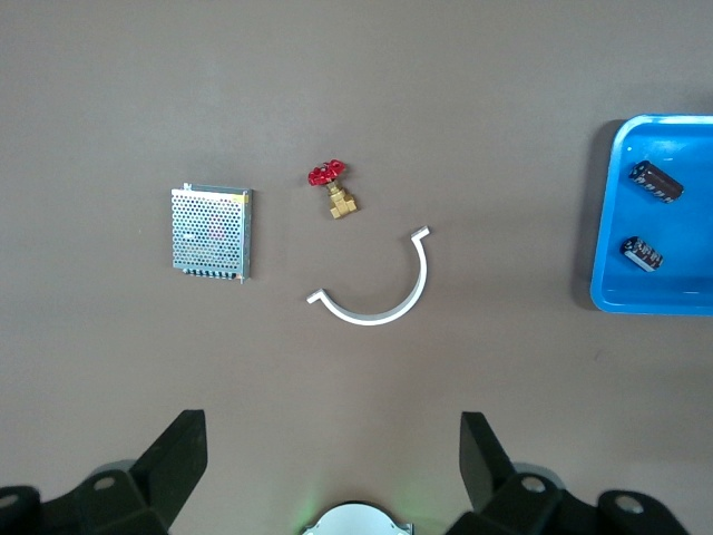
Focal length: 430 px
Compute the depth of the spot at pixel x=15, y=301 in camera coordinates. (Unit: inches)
Approximately 26.1 inches.

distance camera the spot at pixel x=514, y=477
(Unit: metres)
Approximately 0.110 metres.

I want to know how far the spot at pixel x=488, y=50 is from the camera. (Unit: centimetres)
Approximately 55.6 centimetres.

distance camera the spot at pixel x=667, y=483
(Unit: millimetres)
Approximately 700 millimetres.

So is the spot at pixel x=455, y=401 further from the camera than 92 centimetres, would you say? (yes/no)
No.

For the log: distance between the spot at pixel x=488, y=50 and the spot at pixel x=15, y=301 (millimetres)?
Approximately 783 millimetres.

